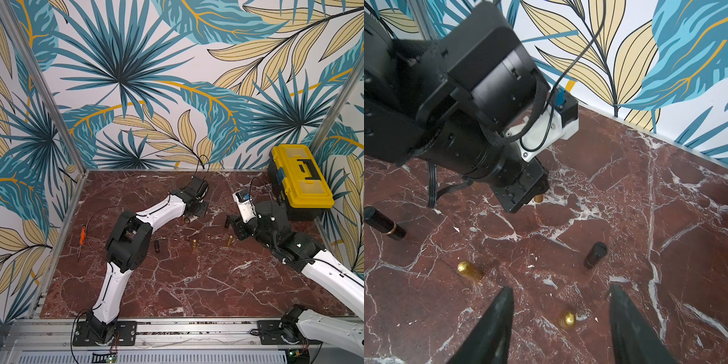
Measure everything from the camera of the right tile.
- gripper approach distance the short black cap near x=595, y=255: 15 cm
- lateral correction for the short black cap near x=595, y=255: right
